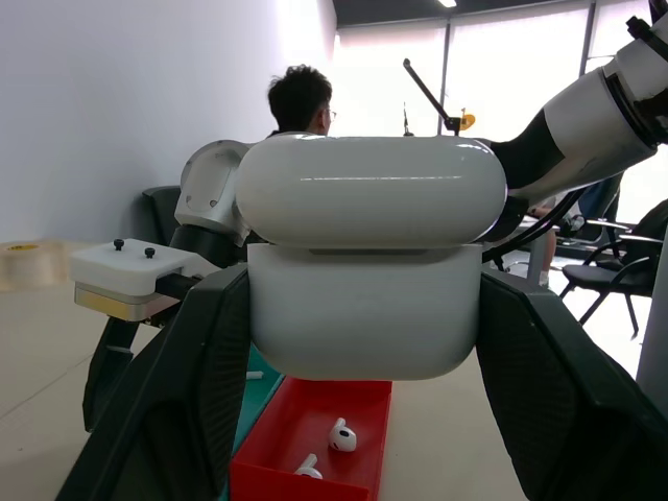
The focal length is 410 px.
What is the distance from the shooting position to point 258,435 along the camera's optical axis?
0.847 feet

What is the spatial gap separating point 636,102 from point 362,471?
0.989 feet

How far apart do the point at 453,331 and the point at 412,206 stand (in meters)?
0.029

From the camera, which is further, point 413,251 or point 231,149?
point 231,149

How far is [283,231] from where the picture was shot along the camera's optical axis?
0.260 ft

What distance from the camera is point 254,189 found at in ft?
0.255

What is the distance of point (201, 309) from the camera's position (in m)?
0.073

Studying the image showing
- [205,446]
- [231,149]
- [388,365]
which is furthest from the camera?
[231,149]

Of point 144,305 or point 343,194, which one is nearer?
point 343,194

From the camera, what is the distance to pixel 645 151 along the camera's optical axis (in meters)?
0.275

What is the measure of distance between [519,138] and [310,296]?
30.2 cm

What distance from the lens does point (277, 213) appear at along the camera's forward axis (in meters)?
0.077

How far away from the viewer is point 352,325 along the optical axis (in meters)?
0.086

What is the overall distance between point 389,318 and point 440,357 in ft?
0.045

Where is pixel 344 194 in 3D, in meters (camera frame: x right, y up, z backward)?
(0.002, 0.011, -0.076)

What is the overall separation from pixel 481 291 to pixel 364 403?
0.284 m

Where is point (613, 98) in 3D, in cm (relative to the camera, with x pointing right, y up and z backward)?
(18.8, 10.4, -27.1)

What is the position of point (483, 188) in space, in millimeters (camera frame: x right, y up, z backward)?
(28, 12, -76)

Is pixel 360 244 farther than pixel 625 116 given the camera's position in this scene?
No

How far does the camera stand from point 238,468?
0.222 meters

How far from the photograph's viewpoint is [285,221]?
7.8 cm

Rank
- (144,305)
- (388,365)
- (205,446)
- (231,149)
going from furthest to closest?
(231,149), (144,305), (388,365), (205,446)
